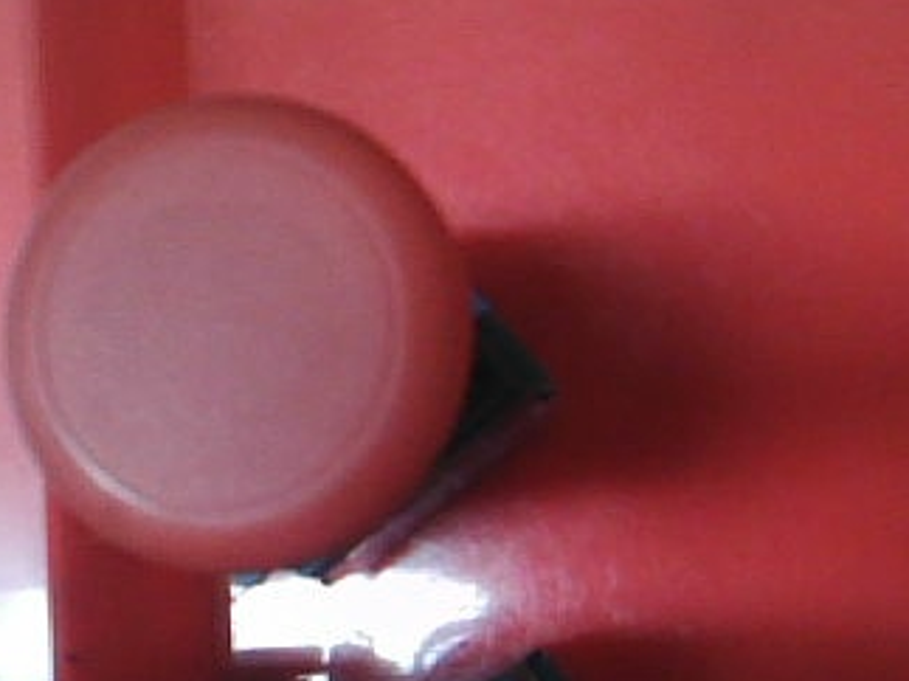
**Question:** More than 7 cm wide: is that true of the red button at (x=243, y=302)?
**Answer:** No

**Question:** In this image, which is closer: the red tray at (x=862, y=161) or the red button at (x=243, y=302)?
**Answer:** The red button

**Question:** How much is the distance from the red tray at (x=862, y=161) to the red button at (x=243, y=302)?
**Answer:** About 10.1 cm

